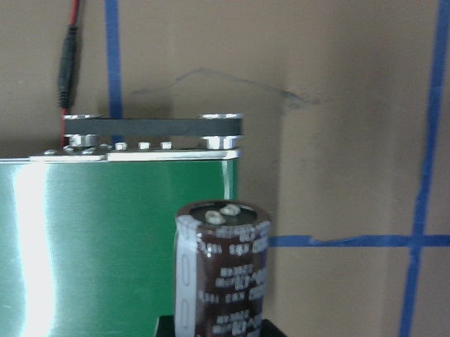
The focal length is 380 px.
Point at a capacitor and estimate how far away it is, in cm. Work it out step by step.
Pixel: (221, 247)
Opposite edges: (176, 286), (264, 288)
Span in the image = √((264 - 176)² + (288 - 286)²) = 88 px
Physical span ≈ 3.0 cm
Distance from the camera = focal length · physical span / span in the image = 380 · 3.0 / 88 = 13.0 cm
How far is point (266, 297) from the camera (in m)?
0.313
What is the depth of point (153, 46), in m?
0.275
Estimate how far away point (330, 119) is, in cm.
27.7
